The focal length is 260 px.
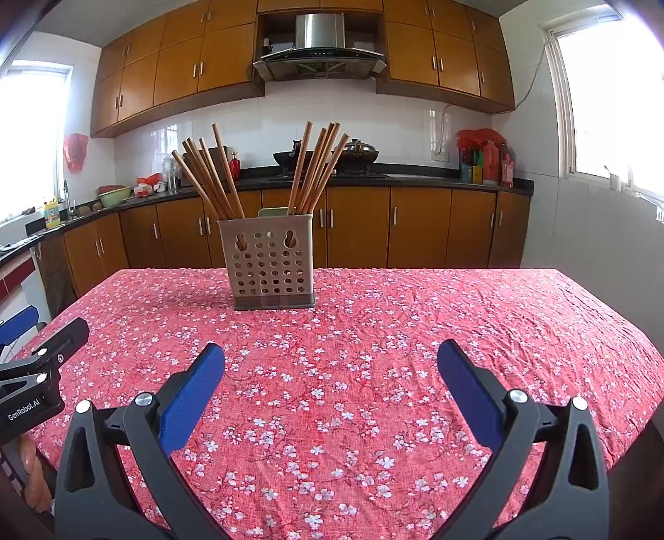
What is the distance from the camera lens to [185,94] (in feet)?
4.225

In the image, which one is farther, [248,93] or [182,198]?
[248,93]

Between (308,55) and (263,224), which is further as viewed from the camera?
(308,55)

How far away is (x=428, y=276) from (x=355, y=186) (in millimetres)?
1062

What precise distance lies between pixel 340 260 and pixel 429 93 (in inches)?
58.95

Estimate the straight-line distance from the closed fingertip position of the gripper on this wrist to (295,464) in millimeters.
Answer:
127

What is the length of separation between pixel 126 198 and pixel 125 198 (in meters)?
0.211

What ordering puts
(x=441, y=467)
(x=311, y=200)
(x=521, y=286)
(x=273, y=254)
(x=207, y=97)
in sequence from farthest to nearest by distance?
(x=207, y=97), (x=521, y=286), (x=273, y=254), (x=311, y=200), (x=441, y=467)

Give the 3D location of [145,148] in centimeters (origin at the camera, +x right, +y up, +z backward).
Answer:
(-174.3, 113.7, -171.9)

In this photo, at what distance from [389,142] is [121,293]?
2.029 meters

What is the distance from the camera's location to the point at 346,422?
0.203 metres

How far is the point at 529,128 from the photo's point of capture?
131.4 centimetres

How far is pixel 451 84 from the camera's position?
1.350m

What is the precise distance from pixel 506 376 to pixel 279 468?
259 millimetres

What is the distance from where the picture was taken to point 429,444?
0.564ft

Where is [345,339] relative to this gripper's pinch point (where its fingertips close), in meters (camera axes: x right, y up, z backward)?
(0.017, -0.052, -0.190)

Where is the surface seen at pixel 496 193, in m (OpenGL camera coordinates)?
(1.147, 0.530, -1.462)

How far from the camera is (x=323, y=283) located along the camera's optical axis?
18.62 inches

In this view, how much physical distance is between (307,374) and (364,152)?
155.0 cm

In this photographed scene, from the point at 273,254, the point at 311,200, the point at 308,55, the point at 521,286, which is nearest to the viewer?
the point at 311,200

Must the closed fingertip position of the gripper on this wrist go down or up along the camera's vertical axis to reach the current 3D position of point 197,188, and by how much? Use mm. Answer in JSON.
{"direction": "up", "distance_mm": 143}

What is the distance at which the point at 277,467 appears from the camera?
156 millimetres

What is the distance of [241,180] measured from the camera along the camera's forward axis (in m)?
1.727

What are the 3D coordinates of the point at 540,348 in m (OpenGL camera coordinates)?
(0.294, -0.111, -0.259)

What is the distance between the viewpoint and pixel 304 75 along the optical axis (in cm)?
155.6

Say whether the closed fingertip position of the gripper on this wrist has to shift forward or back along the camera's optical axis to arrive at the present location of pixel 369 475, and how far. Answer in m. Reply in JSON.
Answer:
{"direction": "forward", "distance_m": 0.021}
